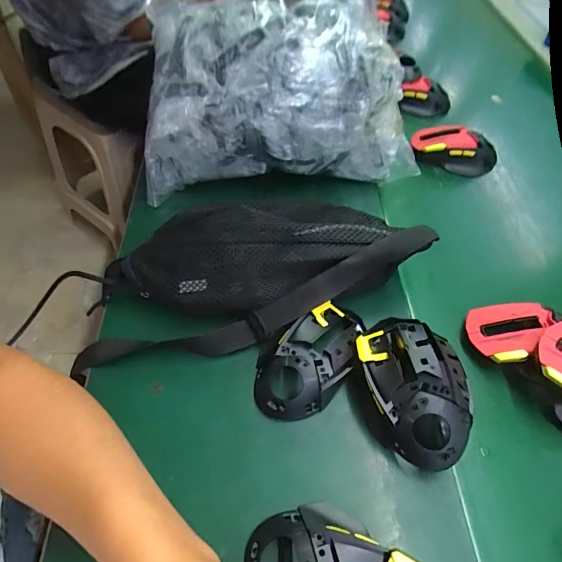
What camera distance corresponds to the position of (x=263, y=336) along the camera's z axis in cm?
36.9

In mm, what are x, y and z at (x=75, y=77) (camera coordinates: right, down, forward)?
(-416, -412, 815)

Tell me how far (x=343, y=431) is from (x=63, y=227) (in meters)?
1.209

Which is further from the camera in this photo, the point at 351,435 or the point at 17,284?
the point at 17,284

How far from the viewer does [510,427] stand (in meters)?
0.346

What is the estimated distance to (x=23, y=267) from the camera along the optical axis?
1280 millimetres

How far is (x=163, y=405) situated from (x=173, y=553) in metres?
0.144

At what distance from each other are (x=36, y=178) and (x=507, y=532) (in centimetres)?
150.8

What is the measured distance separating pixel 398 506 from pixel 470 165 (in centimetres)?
43.0

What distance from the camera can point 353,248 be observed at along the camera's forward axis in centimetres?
35.8

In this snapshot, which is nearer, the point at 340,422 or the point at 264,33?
the point at 340,422

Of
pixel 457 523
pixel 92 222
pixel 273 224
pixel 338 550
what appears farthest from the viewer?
pixel 92 222

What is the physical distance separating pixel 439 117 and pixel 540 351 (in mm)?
448

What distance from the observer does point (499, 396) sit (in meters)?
0.357

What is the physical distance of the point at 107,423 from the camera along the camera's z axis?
28.0 cm

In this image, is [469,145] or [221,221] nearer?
[221,221]

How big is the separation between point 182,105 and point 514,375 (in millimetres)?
412

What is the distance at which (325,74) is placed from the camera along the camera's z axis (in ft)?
1.297

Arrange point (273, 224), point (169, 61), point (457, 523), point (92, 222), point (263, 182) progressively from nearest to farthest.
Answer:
1. point (457, 523)
2. point (273, 224)
3. point (169, 61)
4. point (263, 182)
5. point (92, 222)

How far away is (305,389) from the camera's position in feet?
1.060

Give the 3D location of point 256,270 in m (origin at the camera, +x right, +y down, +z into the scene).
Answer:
(-0.022, -0.010, 0.358)

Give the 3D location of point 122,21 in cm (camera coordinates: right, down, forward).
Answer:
(-26.2, -42.8, 66.6)

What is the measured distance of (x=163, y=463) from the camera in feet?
1.029
